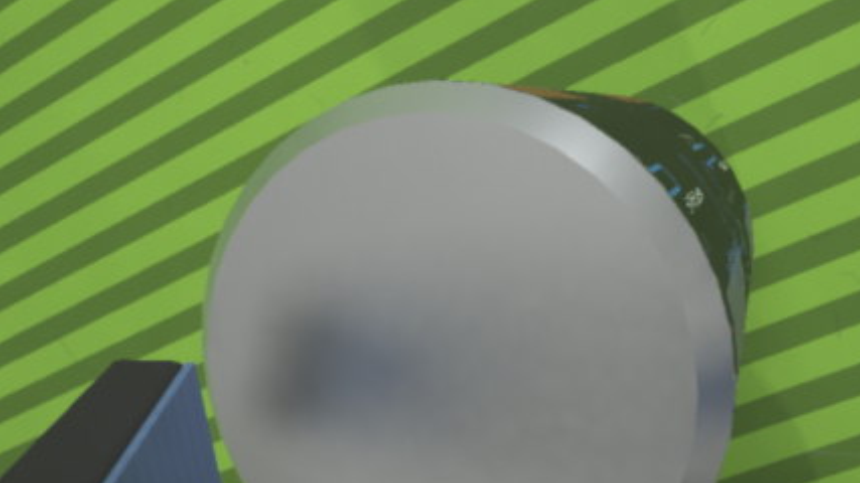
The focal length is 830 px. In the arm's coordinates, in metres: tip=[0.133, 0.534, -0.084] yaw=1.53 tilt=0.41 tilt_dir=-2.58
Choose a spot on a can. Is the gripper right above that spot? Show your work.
Can: pixel (482, 345)
Spot straight below the gripper: (566, 426)
Gap right in the image ≈ -0.010 m
Gap up in the image ≈ 0.010 m
Image right, in the arm's axes = (cos(yaw), sin(yaw)) = (cos(1.53), sin(1.53)) = (0.041, 0.999)
Image up, in the arm's axes = (-sin(yaw), cos(yaw)) = (-0.999, 0.041)
Move = gap right * image right + gap up * image up = -0.010 * (0.041, 0.999) + 0.010 * (-0.999, 0.041) = (-0.010, -0.010) m
New position = tip + move = (0.133, 0.534) + (-0.010, -0.010) = (0.123, 0.524) m
Length of the move = sqrt((-0.010)^2 + (-0.010)^2) = 0.014 m
Lined up (within 0.02 m)? 0.014 < 0.02, so yes
